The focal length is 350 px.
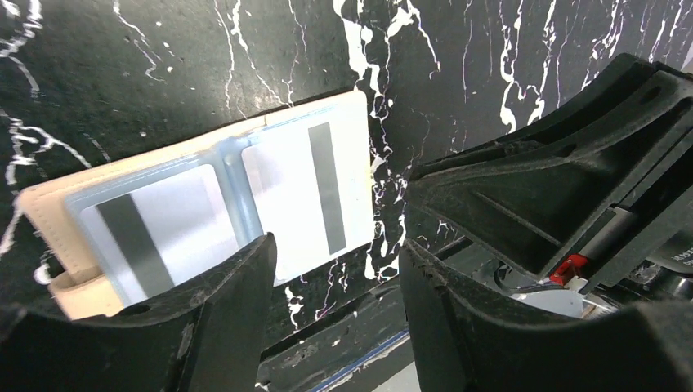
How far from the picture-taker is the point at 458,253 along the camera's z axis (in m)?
0.34

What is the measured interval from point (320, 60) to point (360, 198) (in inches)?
3.38

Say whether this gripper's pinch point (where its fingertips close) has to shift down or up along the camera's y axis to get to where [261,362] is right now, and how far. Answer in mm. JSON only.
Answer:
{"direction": "down", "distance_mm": 98}

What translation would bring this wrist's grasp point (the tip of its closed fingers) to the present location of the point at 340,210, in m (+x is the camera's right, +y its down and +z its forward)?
(0.003, -0.011, 0.067)

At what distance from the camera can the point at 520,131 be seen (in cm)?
18.6

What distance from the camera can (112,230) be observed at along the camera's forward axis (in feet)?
0.48

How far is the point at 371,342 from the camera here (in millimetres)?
317

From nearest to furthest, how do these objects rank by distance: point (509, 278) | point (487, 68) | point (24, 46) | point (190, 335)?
point (190, 335)
point (24, 46)
point (487, 68)
point (509, 278)

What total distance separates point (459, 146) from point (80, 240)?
242mm

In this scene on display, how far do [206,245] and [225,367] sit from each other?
95mm

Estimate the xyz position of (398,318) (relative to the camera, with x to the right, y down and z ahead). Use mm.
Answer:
(54, 110, 326)

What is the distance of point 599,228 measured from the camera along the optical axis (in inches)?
6.20

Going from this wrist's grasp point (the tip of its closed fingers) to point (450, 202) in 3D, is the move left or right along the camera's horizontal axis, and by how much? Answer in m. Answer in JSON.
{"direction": "right", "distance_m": 0.060}

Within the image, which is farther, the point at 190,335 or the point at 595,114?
the point at 595,114

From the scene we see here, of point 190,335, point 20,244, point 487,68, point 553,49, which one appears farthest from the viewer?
point 553,49

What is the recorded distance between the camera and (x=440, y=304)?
0.09 meters

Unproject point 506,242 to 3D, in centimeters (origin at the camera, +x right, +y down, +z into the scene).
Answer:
(8.6, 2.2, 18.1)

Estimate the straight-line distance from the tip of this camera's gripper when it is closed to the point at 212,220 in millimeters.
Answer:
63

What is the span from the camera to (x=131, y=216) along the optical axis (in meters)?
0.15

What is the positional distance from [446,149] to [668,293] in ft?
0.85

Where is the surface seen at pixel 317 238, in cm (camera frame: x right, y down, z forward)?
(-1.4, 2.3, 21.5)

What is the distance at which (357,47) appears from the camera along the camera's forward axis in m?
0.19

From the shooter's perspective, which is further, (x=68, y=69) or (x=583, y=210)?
(x=583, y=210)

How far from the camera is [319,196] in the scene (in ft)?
0.67

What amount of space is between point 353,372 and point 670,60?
20.85 inches

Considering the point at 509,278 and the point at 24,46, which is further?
the point at 509,278

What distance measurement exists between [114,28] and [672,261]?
0.841 ft
